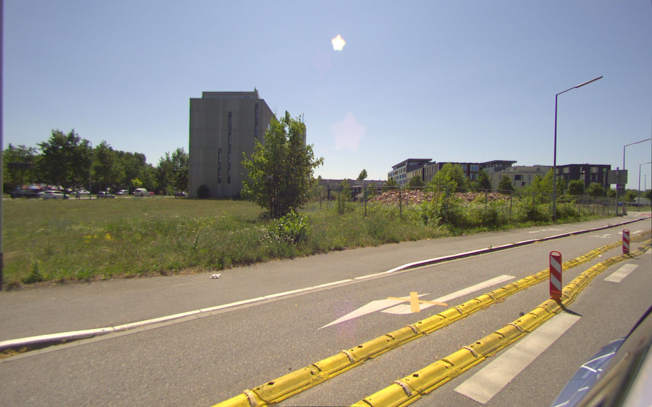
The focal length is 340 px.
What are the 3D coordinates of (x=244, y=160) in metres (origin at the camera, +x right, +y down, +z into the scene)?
(-3.84, -1.89, 16.82)

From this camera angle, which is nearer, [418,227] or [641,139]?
[418,227]

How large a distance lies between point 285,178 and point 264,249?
349 inches

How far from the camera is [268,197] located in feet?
53.4

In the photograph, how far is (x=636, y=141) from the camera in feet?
133

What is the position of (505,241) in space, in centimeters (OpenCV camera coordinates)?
(649, 142, 1192)

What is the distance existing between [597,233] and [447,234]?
958 cm

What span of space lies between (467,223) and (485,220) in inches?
54.8

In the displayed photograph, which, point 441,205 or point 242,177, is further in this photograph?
point 242,177

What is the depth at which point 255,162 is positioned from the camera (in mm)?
16354

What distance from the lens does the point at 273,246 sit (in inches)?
321

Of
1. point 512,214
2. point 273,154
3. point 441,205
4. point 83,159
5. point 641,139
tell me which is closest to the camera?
point 441,205

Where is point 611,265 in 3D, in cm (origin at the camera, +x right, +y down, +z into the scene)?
(679, 148, 789)

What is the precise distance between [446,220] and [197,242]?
10.6 meters

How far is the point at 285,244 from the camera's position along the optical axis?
852cm

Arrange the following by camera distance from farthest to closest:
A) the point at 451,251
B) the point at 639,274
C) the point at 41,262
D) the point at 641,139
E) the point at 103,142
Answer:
the point at 103,142, the point at 641,139, the point at 451,251, the point at 639,274, the point at 41,262

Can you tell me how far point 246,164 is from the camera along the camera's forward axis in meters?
16.7

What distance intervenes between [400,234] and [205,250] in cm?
667

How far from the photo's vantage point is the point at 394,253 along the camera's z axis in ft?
29.1

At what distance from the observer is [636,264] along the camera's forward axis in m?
8.21

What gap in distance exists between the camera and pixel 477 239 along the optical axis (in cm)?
1215

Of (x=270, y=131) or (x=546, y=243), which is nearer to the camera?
(x=546, y=243)

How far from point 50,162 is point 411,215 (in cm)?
5591
